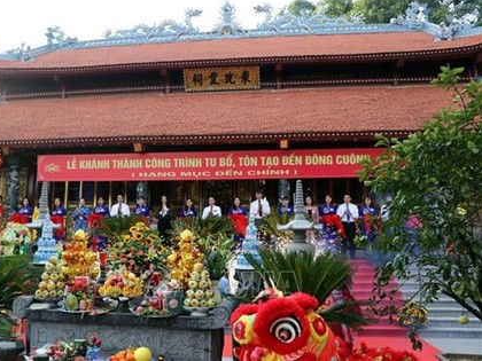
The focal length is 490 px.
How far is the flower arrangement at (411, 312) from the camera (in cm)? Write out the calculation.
Edge pixels: (399, 315), (427, 315)
Real span ≈ 30.1 cm
Span in the image = 427 - 399 = 28 px
Depth = focal length · real span / span in the image = 490 · 30.1 / 28 = 526.8 cm
